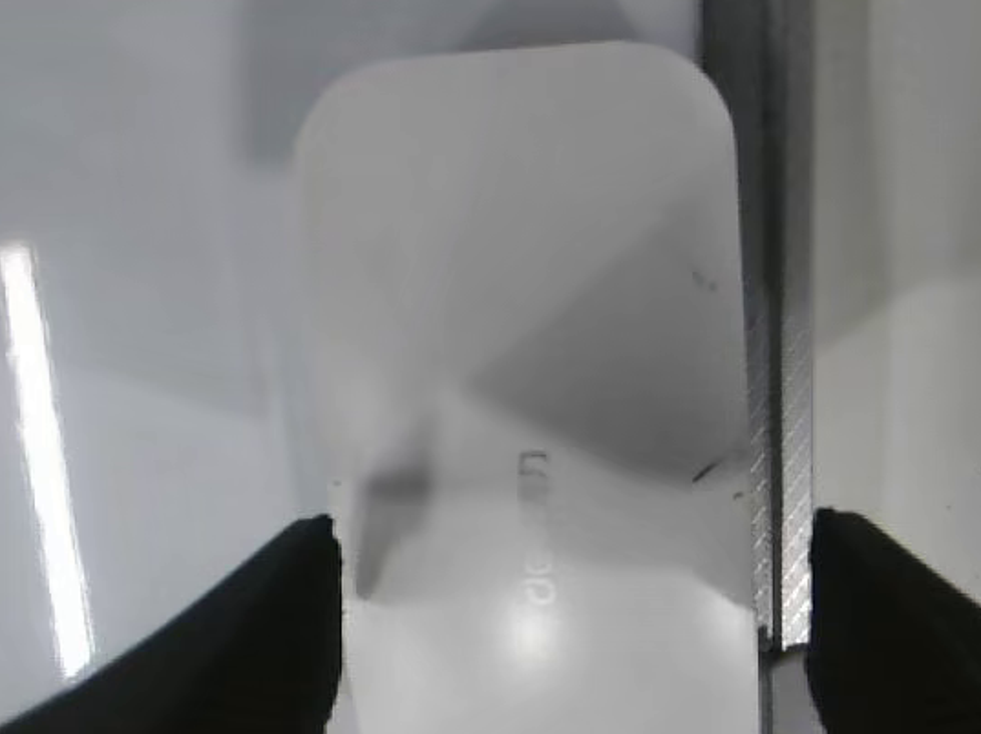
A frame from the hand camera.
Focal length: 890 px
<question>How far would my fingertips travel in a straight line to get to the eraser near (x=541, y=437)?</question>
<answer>19 mm</answer>
